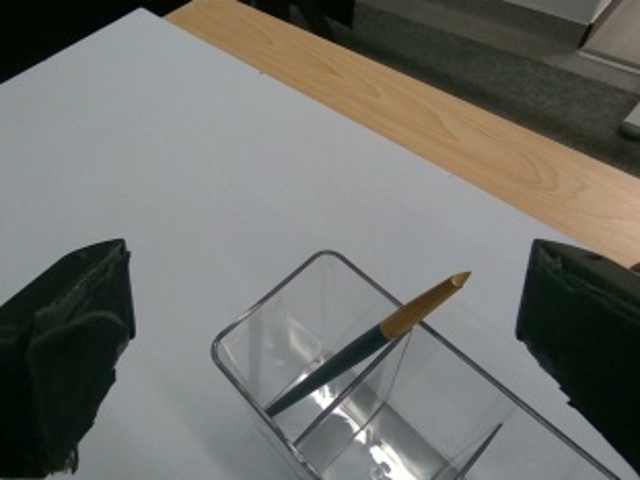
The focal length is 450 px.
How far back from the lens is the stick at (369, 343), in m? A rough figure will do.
Around 0.16 m.
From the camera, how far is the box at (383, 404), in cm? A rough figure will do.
24 cm from the camera.
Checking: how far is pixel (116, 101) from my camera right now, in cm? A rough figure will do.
Estimated at 39 cm.
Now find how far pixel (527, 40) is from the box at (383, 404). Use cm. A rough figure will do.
Close to 159 cm.
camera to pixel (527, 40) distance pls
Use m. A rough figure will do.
The camera is 1.50 m from pixel (527, 40).
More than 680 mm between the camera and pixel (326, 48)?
no
